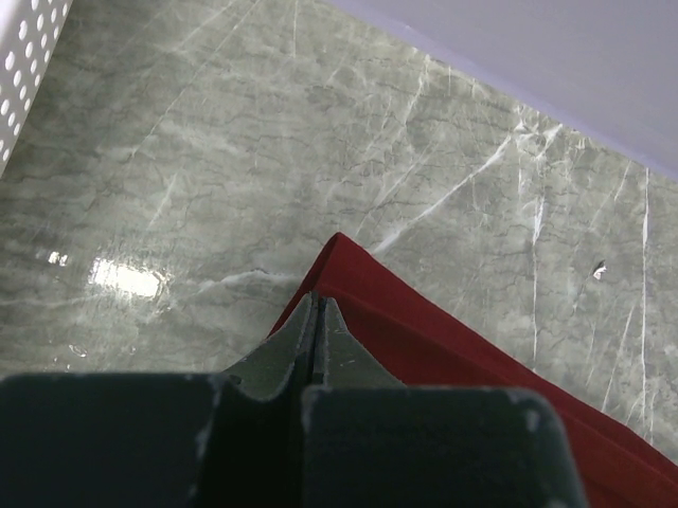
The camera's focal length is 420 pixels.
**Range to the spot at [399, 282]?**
0.229 m

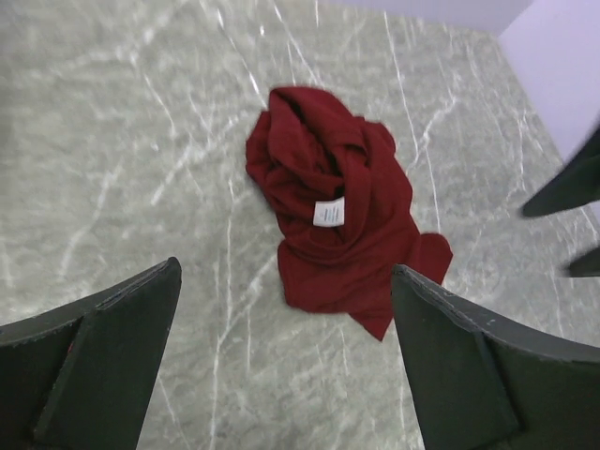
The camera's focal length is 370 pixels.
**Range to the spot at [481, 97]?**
0.698 m

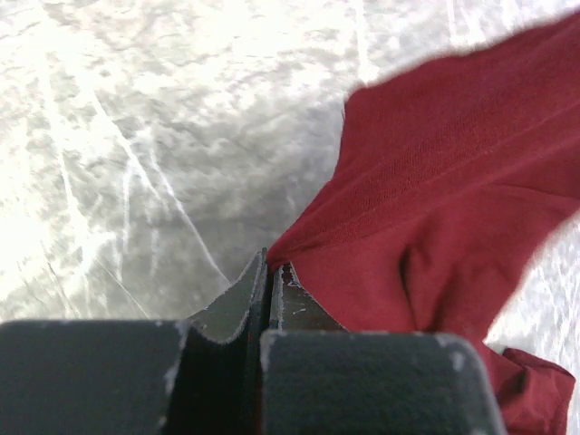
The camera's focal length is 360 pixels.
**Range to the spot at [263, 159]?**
0.222 m

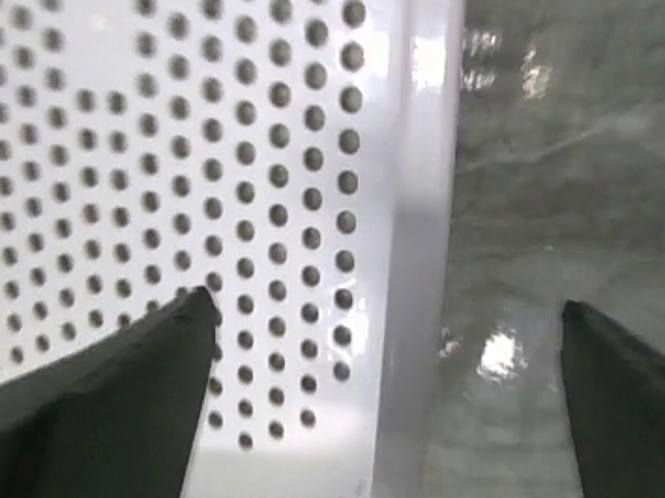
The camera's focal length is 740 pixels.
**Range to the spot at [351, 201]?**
0.217 m

